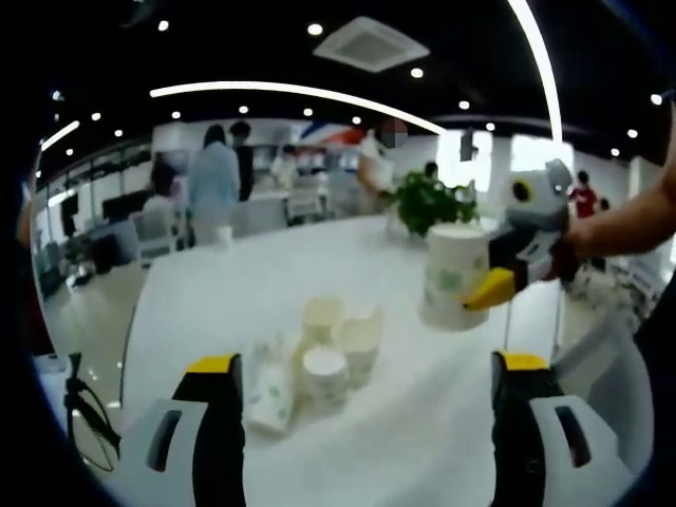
Based on this photo, what's the distance between point (x=313, y=335) and point (x=402, y=329), in metres?
Answer:
0.198
So is point (x=190, y=123) further from the camera than 2 m, would you say? Answer yes or no.
Answer:
yes
Please identify which of point (x=487, y=147) and point (x=313, y=335) is nearest the camera.
Answer:
point (x=313, y=335)
What's the depth to point (x=246, y=260), in metres?
Answer:
0.726
Compare point (x=402, y=329) with point (x=491, y=153): which one is closer to the camera?
Answer:
point (x=402, y=329)
